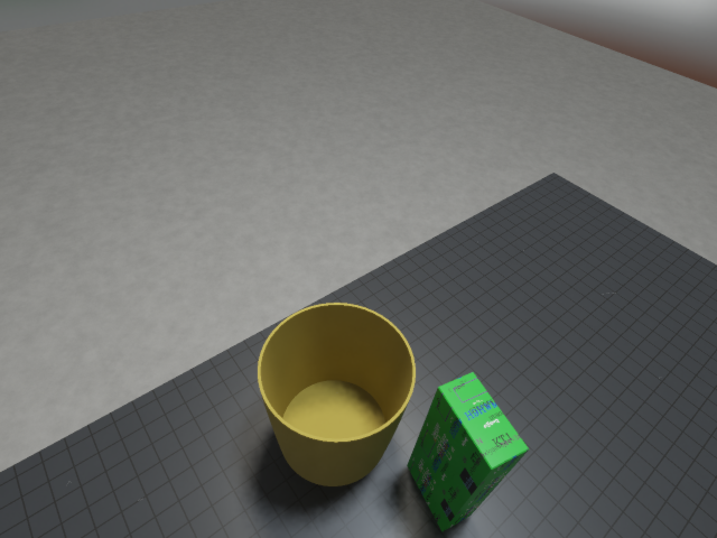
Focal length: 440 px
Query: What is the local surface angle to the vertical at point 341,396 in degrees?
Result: 90
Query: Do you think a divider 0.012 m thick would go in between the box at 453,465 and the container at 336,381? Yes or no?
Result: Yes
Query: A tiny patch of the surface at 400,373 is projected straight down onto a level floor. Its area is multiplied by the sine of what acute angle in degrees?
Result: 3
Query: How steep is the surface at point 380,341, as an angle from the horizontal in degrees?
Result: 87
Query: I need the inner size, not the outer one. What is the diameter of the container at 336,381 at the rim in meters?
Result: 0.134
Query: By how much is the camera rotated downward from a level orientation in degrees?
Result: 46
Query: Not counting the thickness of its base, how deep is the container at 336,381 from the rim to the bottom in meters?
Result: 0.132
